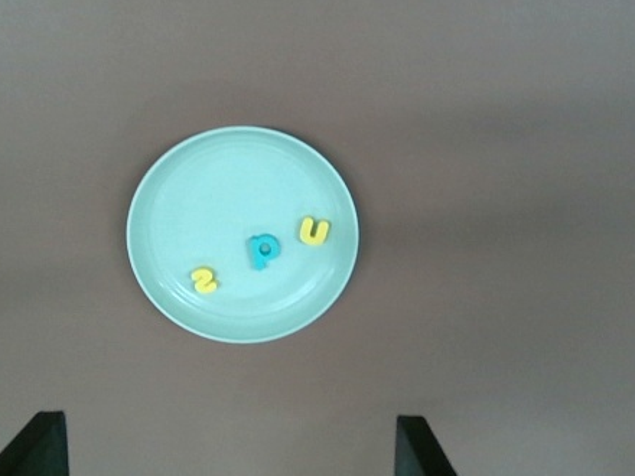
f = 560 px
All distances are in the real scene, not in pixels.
[request] distance pixel (x=87, y=473) and pixel (x=328, y=384)
[reply] Around 0.275 metres.
[request] how far is it pixel (x=302, y=120) to pixel (x=78, y=374)
[reply] Around 0.328 metres.
[request] Of pixel (x=87, y=473) and pixel (x=302, y=120), is the latter farther from the camera? Yes or no?
[reply] No.
[request] Kindly provide the distance between pixel (x=476, y=303) and pixel (x=152, y=245).
[reply] Around 0.309 metres.
[request] How far off is pixel (x=624, y=237) from whoever took this picture?
[reply] Around 0.538 metres.
[request] What's the distance from my viewpoint to pixel (x=78, y=374)?
[reply] Around 0.533 metres.
[request] What's the range from the camera to pixel (x=476, y=303)?
[reply] Around 0.548 metres.
[request] Is it pixel (x=328, y=384) or pixel (x=152, y=245) that's farther from the camera?
[reply] Pixel (x=328, y=384).
